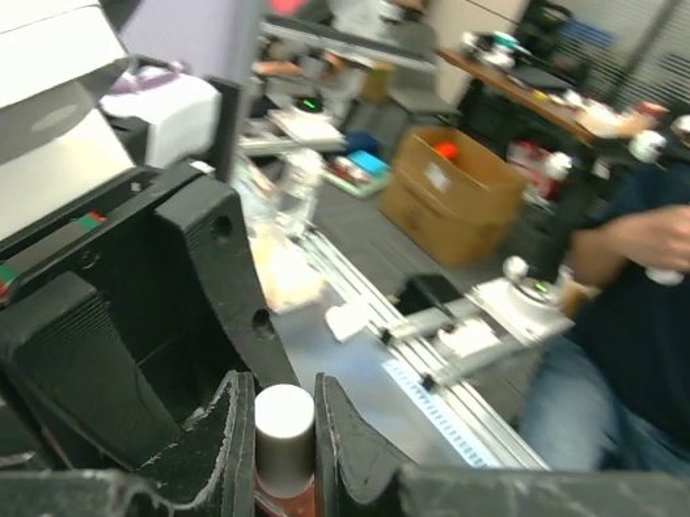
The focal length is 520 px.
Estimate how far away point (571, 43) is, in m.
3.291
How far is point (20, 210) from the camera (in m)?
0.117
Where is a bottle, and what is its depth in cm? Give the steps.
Location: (297, 190)
Edges: (276, 188), (317, 197)
Apparent size = √((317 - 276)² + (197 - 188)²) = 42 px
Physical size ≈ 8.0 cm
Depth = focal length × physical size / apparent size = 520 × 8.0 / 42 = 99.0 cm
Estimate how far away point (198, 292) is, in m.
0.136
